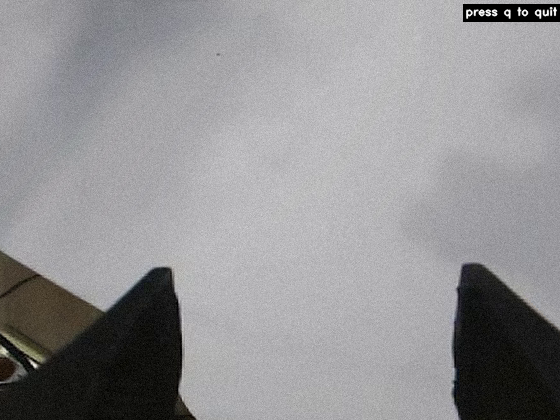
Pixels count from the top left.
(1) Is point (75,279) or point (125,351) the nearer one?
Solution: Point (125,351).
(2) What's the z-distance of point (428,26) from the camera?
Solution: Approximately 43.7cm.
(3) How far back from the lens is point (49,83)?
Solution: Approximately 43.5cm.
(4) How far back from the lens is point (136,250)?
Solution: Approximately 39.1cm.
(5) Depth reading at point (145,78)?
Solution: Approximately 43.4cm.
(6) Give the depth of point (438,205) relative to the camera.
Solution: Approximately 38.9cm.
